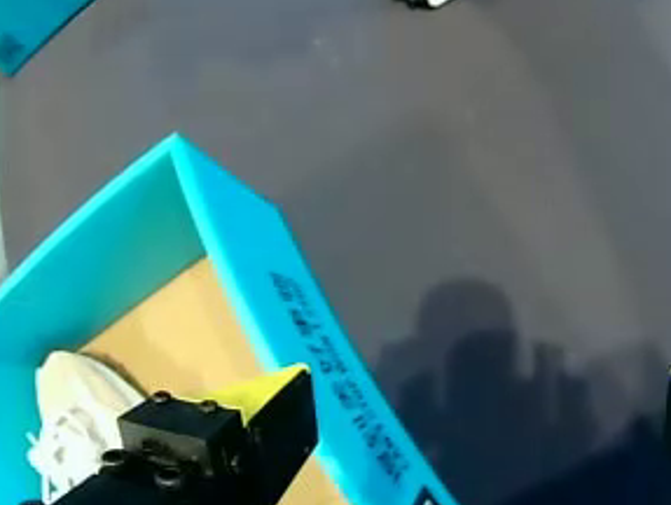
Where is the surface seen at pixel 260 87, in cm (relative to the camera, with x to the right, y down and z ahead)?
(-7.3, -14.2, 42.5)

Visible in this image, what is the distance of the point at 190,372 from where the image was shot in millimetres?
387

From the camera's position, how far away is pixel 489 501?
1.011 feet

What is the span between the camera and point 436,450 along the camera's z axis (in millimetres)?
326

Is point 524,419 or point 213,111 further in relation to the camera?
point 213,111

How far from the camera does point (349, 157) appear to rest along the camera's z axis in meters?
0.39

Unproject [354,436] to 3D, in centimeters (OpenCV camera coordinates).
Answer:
(0.5, 9.4, 24.4)

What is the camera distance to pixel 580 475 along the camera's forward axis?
0.958 ft

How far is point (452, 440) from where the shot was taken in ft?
1.06

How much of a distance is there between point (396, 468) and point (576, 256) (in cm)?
19.3

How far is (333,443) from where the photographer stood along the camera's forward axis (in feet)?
0.71

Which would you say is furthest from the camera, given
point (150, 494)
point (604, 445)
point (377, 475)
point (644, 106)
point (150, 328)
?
point (150, 328)

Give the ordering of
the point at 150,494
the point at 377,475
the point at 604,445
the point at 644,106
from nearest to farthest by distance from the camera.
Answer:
the point at 150,494
the point at 377,475
the point at 604,445
the point at 644,106

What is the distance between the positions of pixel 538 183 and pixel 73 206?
450 mm

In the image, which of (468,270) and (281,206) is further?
(281,206)

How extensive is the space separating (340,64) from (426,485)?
1.096 feet

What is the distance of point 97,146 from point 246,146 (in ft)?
0.63

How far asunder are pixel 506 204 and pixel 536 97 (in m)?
0.09

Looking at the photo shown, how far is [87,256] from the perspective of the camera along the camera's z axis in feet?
1.01

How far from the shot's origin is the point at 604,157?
32.6 cm

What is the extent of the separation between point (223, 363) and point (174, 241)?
9.9 centimetres

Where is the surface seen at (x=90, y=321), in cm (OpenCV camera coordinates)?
(-21.8, 6.4, 39.1)
